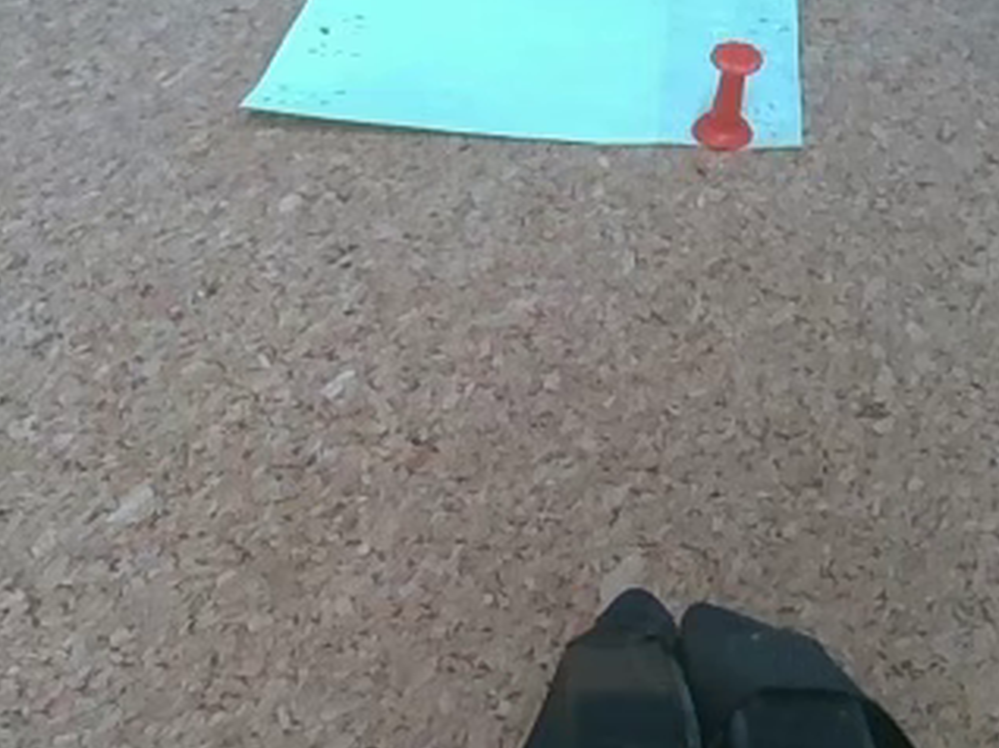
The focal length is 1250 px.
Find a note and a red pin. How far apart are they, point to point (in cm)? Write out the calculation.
Note: pixel (526, 48), depth ≈ 18.2 cm
Red pin: pixel (727, 99), depth ≈ 17.0 cm
Gap in the image plane ≈ 3.0 cm
Depth gap = 18.2 - 17.0 = 1.2 cm
Straight-line distance = √(gap in the image plane² + depth gap²) = √(3.0² + 1.2²) = 3.2 cm
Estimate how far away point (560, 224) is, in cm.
15.2
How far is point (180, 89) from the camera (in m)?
0.176
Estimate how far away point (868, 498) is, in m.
0.122
